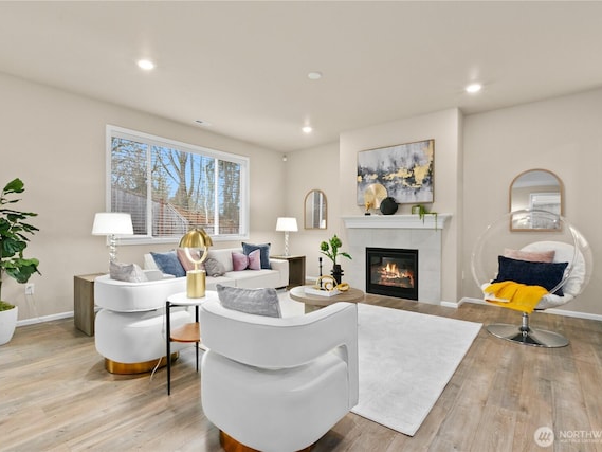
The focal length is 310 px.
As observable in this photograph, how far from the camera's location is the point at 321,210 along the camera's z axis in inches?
256

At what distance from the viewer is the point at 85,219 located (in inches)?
153

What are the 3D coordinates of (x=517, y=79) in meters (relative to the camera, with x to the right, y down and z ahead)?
(2.48, -1.67, 3.63)

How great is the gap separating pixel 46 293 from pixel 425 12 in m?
4.78

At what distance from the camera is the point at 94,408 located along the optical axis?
6.27 ft

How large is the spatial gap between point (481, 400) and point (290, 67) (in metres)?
3.32

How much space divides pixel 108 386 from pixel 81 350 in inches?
35.0

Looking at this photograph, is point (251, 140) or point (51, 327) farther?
point (251, 140)

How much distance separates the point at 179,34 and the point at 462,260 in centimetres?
459

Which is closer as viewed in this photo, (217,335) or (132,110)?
(217,335)

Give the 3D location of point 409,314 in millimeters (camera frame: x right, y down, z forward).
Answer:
(1378, 1128, 3994)

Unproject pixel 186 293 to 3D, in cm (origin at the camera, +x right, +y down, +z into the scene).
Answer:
(-86, 51, 231)

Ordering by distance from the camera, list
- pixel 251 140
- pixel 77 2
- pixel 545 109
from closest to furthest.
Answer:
pixel 77 2
pixel 545 109
pixel 251 140

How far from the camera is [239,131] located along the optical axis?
545 centimetres

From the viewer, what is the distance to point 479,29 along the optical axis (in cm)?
267

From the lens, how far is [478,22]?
102 inches

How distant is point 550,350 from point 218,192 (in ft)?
16.5

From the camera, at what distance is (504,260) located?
11.6 feet

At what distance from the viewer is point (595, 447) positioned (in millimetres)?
1644

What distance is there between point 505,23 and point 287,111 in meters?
2.70

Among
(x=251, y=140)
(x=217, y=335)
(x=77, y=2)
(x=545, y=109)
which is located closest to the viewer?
(x=217, y=335)

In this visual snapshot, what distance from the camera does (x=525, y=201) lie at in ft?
14.1

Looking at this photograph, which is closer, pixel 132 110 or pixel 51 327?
pixel 51 327
